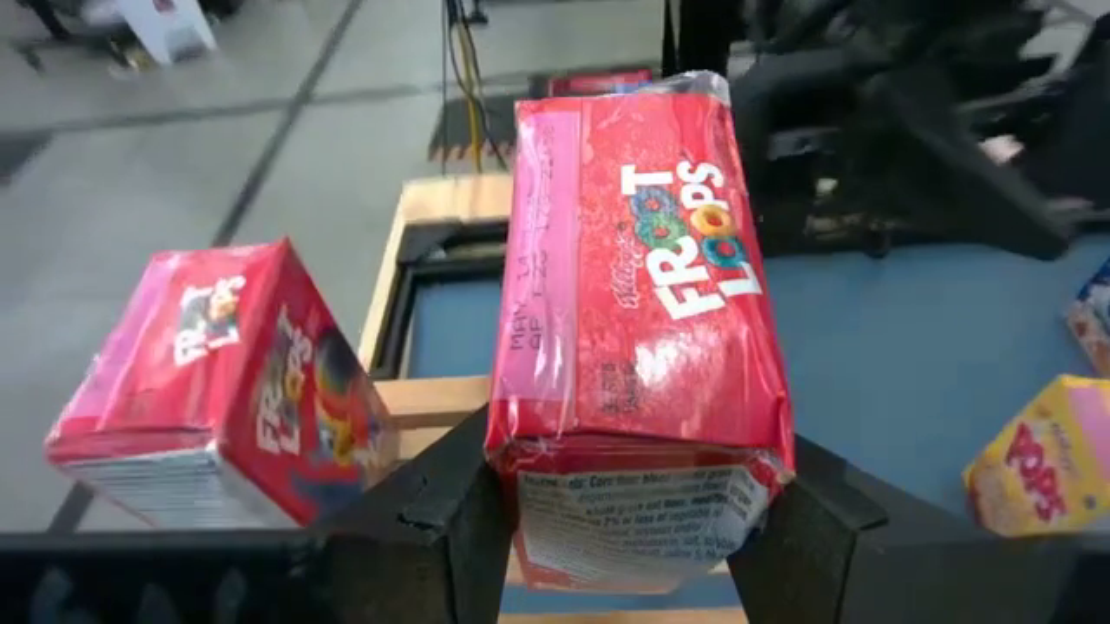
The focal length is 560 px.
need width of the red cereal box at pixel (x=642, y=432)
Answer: Roughly 3.6 centimetres
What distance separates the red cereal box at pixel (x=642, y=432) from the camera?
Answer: Roughly 6.5 centimetres
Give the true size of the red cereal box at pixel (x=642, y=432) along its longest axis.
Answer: Roughly 9.1 centimetres
